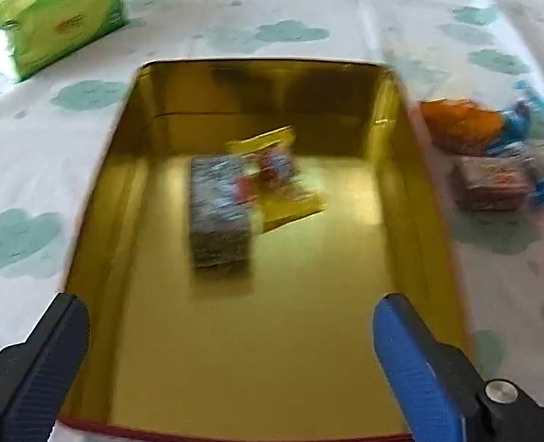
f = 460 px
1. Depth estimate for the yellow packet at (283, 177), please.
27.6 cm
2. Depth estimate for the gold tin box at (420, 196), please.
24.2 cm
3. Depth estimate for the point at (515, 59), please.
40.5 cm
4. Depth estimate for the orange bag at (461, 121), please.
29.2 cm
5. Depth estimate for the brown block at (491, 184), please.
26.5 cm
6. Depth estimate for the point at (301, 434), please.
19.8 cm
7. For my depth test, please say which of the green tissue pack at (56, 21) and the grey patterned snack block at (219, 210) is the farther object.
The green tissue pack
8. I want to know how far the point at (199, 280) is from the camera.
24.8 cm
